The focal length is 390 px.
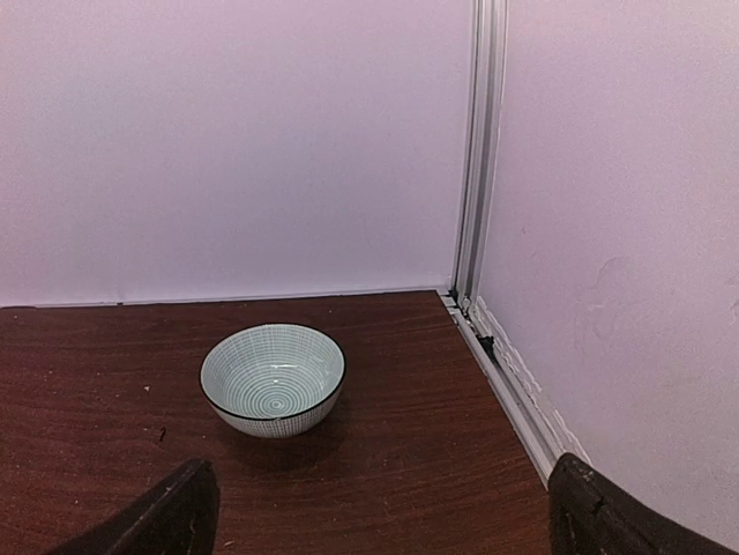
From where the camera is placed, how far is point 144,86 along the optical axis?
0.370m

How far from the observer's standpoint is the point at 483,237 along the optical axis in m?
0.497

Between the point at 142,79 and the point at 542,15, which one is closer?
the point at 542,15

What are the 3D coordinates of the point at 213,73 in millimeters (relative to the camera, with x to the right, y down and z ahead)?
(-185, -230, 382)

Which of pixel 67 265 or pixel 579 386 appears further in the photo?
pixel 67 265

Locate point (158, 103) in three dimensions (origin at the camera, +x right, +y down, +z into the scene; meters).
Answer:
(-0.255, -0.202, 0.383)

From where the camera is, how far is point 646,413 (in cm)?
22.7

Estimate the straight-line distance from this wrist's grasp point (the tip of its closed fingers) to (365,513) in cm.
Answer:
17.5

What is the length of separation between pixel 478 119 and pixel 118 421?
0.500m

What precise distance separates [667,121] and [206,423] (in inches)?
16.47

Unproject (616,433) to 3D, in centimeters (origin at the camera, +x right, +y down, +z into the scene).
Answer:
(19.4, 12.7, 25.7)

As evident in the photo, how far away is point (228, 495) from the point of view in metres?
0.235

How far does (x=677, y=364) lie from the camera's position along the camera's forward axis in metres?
0.202

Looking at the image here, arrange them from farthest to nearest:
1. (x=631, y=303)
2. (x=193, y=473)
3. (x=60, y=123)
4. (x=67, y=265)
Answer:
(x=67, y=265), (x=60, y=123), (x=631, y=303), (x=193, y=473)

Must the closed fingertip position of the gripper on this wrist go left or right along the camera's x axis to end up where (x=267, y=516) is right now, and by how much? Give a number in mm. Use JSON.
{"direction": "left", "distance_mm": 75}

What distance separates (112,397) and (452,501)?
314 millimetres

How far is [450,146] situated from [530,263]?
0.584ft

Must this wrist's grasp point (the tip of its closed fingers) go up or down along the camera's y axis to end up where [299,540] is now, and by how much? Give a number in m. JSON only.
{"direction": "down", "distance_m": 0.116}

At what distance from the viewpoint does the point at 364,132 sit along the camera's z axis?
1.449ft

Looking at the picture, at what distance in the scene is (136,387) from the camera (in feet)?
1.049

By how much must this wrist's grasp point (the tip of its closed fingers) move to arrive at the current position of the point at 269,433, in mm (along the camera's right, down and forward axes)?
(-72, 51, 149)

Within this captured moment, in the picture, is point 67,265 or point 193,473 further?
point 67,265

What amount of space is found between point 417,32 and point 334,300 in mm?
340

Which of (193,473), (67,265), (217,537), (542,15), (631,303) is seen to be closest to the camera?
(193,473)

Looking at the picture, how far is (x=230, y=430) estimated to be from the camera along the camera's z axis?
290 mm

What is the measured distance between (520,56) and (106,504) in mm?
564

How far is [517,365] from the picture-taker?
42.1 cm
